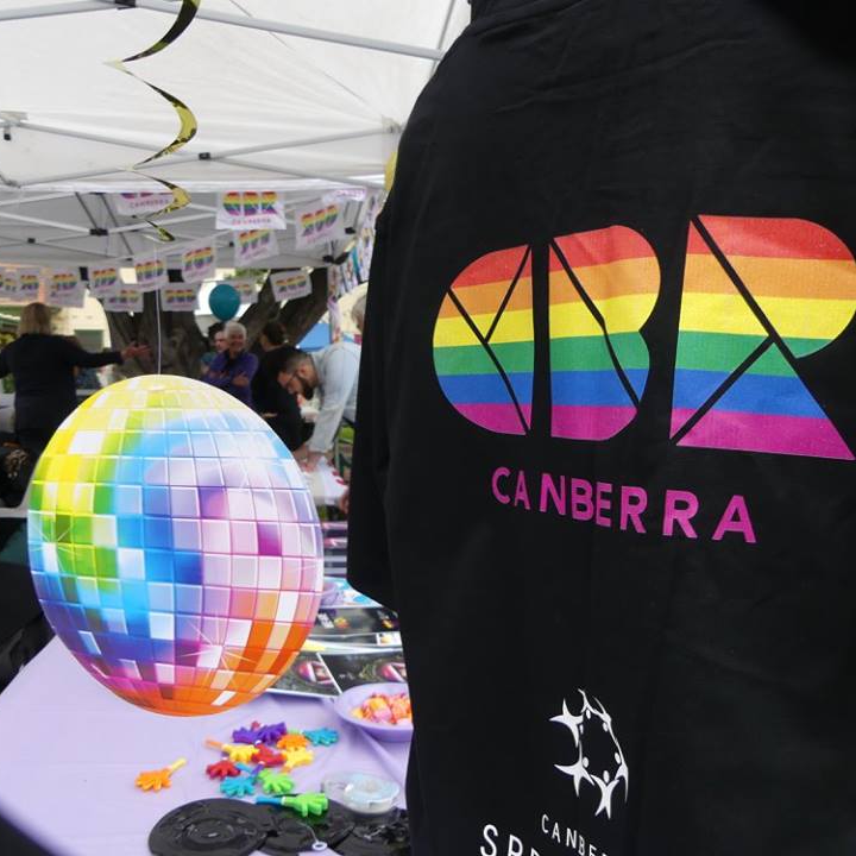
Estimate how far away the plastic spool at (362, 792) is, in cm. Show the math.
Opposite edges: (322, 783), (402, 800)
Physical size ≈ 13.0 cm
Size in pixels = √((402 - 322)² + (800 - 783)²) = 82 px
Focal length ≈ 760 px
Depth = focal length × physical size / size in pixels = 760 × 13.0 / 82 = 120.5 cm
